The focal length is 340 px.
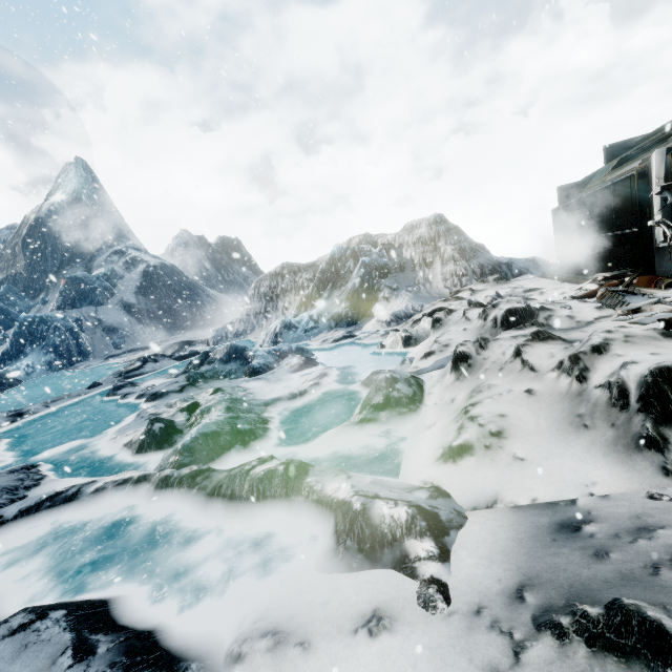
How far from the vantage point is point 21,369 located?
2992 cm

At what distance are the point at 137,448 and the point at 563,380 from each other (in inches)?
310

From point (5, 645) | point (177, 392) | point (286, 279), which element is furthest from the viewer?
point (286, 279)

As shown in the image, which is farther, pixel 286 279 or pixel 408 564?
pixel 286 279

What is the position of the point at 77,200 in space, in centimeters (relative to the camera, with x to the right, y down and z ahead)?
(-4393, -2308, 5703)

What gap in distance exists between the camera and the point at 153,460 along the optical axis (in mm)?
6824

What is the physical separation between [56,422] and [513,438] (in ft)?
49.8

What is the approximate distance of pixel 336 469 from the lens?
15.7 feet

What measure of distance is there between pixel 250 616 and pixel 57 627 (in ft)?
5.32

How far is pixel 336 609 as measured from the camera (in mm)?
2805

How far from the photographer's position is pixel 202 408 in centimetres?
797

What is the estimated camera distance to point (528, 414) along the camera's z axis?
14.1 feet

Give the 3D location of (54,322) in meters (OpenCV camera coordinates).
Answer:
(-29.45, -1.37, 35.09)

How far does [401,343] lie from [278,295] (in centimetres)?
1722

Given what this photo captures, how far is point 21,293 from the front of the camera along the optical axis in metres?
47.4

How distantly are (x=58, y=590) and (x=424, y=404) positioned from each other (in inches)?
232

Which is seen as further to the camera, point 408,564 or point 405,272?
point 405,272

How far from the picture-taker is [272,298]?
88.5 feet

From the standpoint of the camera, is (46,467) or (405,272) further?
(405,272)

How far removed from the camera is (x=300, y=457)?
19.0 feet

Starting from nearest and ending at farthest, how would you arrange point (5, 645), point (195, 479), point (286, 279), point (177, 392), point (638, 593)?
point (638, 593) < point (5, 645) < point (195, 479) < point (177, 392) < point (286, 279)

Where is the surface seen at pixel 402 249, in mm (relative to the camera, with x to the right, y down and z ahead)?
(4505, -5853, 22703)

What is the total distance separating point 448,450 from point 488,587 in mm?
1890
